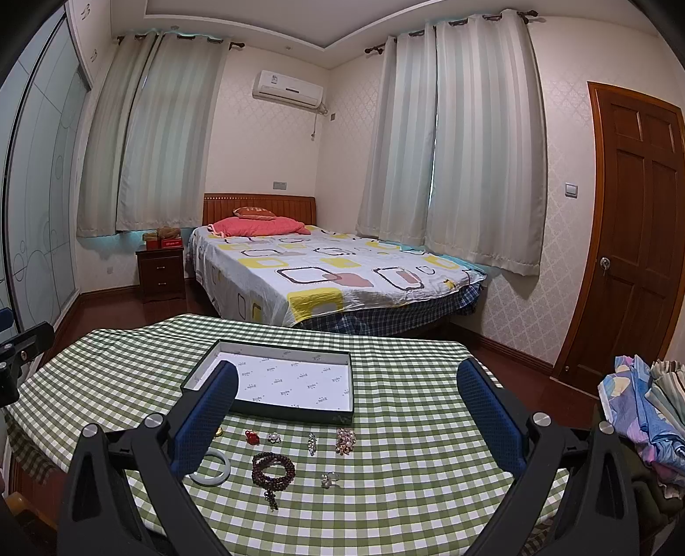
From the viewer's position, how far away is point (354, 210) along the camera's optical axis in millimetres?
2744

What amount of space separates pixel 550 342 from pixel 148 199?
3421 millimetres

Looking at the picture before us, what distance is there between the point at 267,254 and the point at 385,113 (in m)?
1.75

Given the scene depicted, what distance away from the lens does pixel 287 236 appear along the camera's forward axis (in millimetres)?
2318

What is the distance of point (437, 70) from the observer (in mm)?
1683

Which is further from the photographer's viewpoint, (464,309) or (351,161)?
(351,161)

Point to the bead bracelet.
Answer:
(272,472)

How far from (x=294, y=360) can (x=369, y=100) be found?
2788 millimetres

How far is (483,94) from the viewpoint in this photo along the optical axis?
1.39 m

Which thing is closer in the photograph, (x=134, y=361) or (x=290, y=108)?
(x=134, y=361)

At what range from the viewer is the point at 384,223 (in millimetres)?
2269

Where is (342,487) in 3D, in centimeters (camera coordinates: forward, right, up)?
(29.1, -0.1, -29.2)

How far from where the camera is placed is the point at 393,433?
0.41m

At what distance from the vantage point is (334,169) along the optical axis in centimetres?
293.3

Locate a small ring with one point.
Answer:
[330, 479]

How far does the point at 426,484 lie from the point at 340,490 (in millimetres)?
128

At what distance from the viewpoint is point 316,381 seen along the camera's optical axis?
0.54m

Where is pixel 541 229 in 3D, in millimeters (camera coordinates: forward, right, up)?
(1338, 1249, 319)
